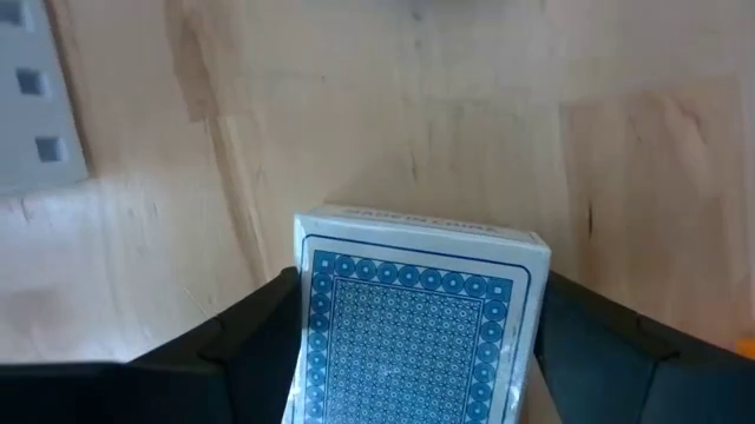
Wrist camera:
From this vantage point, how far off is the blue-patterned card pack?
0.089 m.
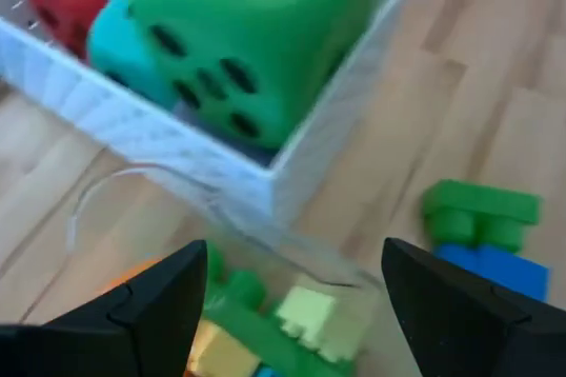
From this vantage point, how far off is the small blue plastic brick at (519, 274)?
0.201 m.
